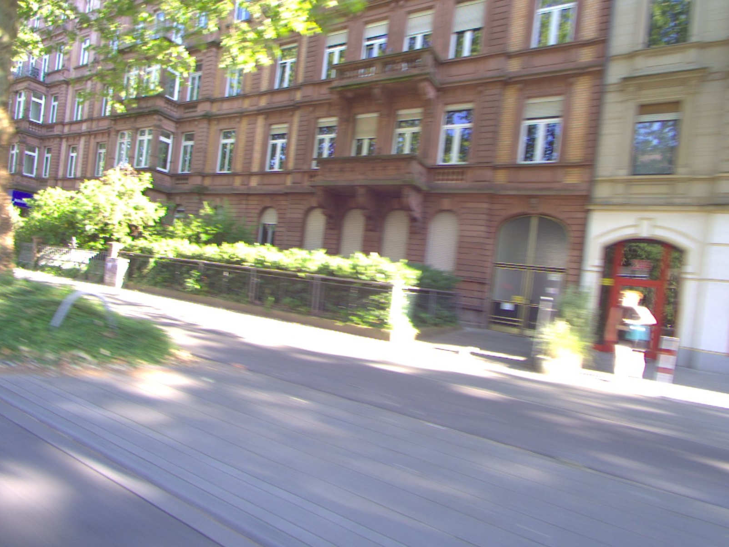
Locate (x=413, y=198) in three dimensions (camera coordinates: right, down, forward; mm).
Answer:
(1696, -2513, 15831)

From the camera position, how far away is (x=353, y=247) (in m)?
18.4

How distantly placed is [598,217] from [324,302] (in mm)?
8798

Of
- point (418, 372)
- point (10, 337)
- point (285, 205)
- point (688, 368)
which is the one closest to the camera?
point (10, 337)

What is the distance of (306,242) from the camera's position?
64.5ft

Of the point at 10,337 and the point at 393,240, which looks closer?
the point at 10,337

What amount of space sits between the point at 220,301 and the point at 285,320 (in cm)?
258

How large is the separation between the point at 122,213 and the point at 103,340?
14731mm

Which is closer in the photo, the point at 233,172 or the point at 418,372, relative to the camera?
the point at 418,372

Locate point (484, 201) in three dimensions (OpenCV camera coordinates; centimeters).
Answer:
(413, -238, 1563)

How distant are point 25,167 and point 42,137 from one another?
320cm

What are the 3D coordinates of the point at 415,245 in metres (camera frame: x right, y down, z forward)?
(1.89, -0.97, 16.75)

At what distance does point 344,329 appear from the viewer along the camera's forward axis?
438 inches

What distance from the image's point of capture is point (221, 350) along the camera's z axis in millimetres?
7438

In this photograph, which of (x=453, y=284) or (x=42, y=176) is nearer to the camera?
(x=453, y=284)

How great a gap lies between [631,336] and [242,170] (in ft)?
59.8

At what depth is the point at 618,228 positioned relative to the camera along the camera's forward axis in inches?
540

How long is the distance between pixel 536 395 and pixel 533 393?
0.32ft

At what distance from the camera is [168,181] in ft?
79.5

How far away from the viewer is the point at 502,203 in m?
15.5

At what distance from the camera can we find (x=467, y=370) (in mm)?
8248

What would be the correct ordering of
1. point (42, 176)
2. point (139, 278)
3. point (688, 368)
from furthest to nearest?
point (42, 176) → point (139, 278) → point (688, 368)

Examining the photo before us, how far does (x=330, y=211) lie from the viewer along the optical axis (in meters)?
18.1
